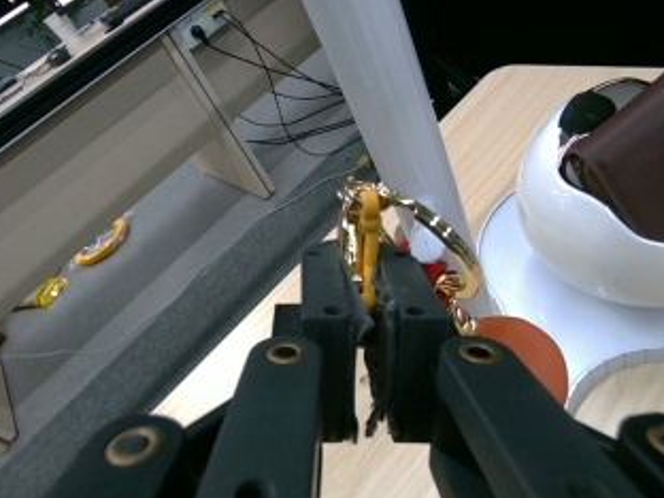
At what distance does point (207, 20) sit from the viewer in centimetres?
140.7

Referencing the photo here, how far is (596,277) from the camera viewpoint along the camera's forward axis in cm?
23.9

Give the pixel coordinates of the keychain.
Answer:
(371, 228)

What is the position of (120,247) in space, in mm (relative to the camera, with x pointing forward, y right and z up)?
(2002, -934, 5)

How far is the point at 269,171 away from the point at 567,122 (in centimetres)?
174.3

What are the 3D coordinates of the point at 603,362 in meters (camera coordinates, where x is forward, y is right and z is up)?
(0.259, 0.150, -0.063)

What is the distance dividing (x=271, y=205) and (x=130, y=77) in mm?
650

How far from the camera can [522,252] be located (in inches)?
12.98

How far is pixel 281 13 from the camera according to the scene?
155.1cm

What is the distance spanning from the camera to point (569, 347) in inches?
10.72

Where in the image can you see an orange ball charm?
(518, 350)

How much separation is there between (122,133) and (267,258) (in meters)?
0.59

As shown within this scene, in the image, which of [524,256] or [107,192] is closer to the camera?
[524,256]

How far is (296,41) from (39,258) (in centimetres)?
111.0

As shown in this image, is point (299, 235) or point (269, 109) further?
point (269, 109)

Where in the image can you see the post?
[377, 88]

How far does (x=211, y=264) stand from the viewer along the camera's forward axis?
1.64 metres

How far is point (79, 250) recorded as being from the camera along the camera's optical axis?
142.5 cm

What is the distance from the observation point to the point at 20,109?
801 millimetres

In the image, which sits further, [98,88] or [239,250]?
[239,250]
